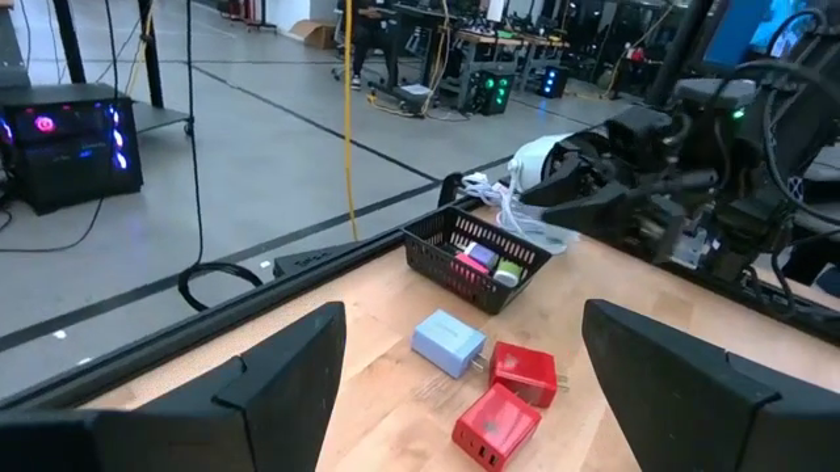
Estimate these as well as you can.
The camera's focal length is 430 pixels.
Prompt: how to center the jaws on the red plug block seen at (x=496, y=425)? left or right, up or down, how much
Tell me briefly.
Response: About 0.045 metres to the right and 0.185 metres down.

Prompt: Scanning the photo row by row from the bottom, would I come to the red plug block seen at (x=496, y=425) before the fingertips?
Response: Yes.

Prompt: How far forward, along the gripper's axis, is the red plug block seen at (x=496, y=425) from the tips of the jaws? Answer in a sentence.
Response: It's 0.157 metres.

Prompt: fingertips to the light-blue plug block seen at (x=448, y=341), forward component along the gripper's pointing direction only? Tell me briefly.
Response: 0.240 metres.

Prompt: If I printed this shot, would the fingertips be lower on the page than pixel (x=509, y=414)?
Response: No.

